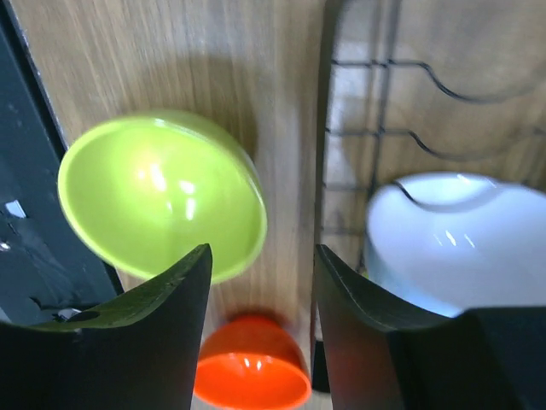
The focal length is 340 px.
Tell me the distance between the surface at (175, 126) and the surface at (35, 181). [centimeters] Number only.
15.9
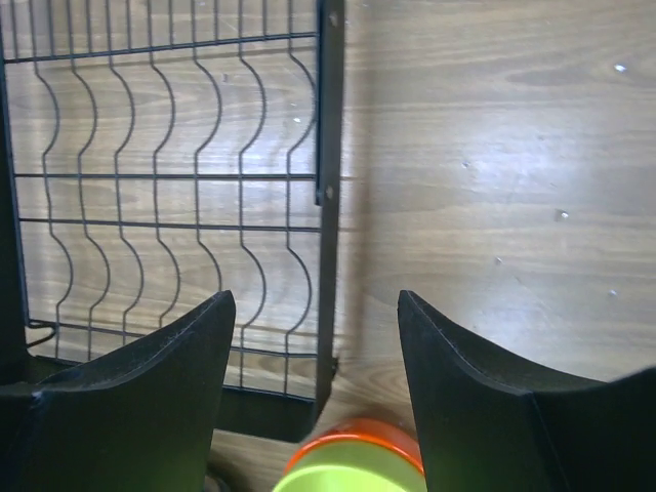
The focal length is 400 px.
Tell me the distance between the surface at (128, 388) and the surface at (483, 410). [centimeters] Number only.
6.2
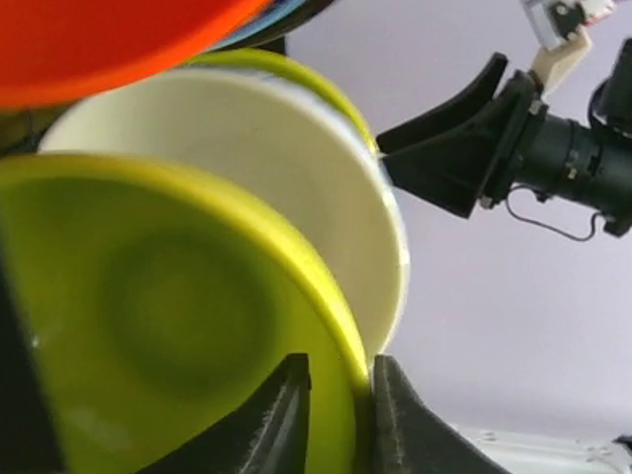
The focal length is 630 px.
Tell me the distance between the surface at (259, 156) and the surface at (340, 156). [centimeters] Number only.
2.4
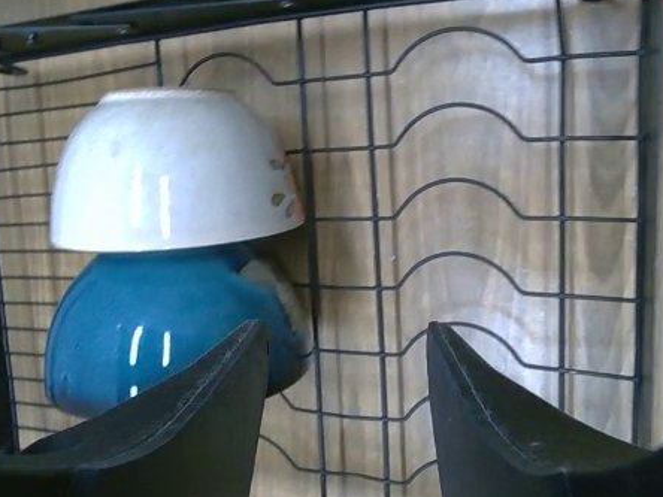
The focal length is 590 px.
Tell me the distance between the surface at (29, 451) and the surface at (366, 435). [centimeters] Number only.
27.7
